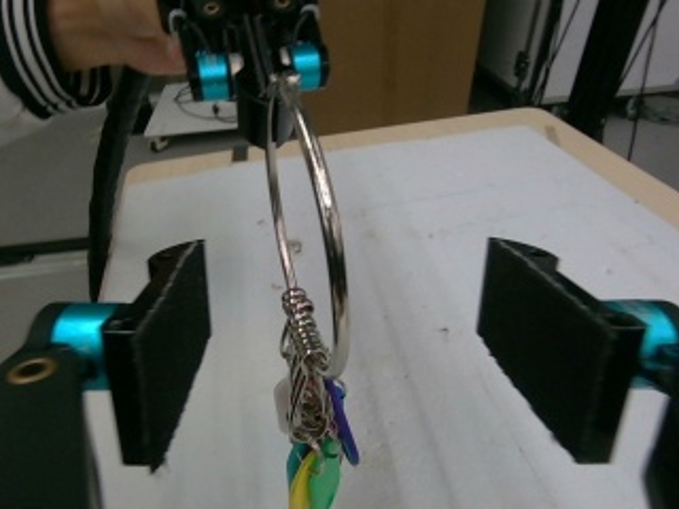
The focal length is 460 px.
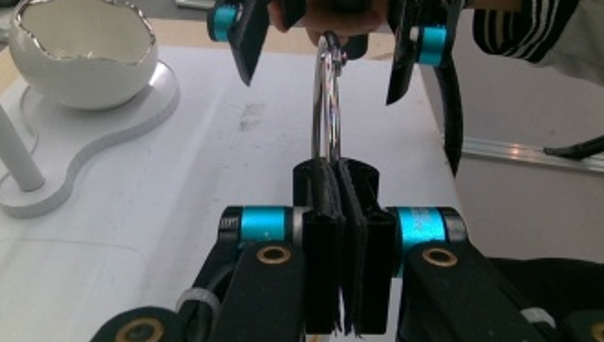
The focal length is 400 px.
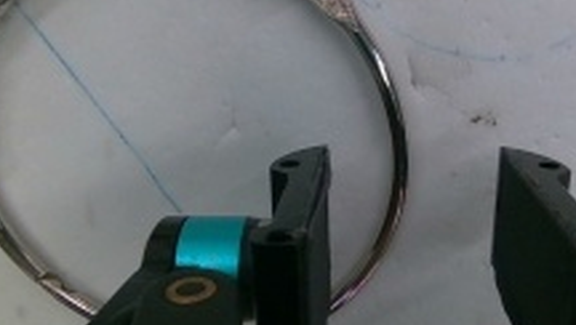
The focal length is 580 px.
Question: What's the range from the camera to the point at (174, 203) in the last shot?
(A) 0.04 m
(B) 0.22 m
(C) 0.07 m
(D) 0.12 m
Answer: D

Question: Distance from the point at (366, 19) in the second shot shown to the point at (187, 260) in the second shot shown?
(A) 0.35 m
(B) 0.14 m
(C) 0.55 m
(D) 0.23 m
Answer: D

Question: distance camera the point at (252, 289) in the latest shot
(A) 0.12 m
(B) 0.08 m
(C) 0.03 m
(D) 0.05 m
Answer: B

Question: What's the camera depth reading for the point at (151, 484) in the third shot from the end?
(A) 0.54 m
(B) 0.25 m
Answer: B

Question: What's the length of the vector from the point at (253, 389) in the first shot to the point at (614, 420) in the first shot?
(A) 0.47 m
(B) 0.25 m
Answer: B

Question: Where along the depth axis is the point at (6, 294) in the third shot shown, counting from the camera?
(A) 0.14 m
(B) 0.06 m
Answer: A

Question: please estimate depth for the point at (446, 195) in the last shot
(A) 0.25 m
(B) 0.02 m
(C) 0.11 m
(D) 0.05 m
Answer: C

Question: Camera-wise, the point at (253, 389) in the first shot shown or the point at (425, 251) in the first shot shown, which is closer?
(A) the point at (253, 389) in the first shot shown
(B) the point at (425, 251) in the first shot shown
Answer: A

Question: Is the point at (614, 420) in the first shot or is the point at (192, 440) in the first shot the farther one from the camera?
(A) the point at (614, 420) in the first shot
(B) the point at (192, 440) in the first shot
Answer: B

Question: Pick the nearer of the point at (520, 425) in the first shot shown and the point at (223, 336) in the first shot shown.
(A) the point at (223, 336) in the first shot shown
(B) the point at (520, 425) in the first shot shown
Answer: B

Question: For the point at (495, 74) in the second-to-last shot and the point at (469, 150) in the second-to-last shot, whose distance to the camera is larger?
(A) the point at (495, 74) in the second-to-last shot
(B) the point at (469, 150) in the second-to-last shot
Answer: A

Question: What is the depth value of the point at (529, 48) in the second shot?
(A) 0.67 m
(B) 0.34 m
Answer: B

